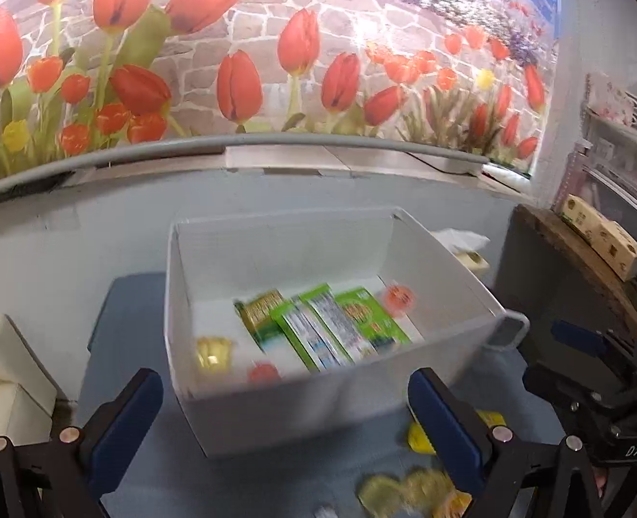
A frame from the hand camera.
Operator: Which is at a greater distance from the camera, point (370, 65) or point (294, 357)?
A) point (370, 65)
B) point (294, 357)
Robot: A) point (370, 65)
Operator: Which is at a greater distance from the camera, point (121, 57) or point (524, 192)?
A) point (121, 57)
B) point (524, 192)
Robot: B) point (524, 192)
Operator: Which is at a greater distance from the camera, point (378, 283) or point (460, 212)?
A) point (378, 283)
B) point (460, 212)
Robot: B) point (460, 212)
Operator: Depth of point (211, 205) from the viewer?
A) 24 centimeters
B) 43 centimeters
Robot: B) 43 centimeters
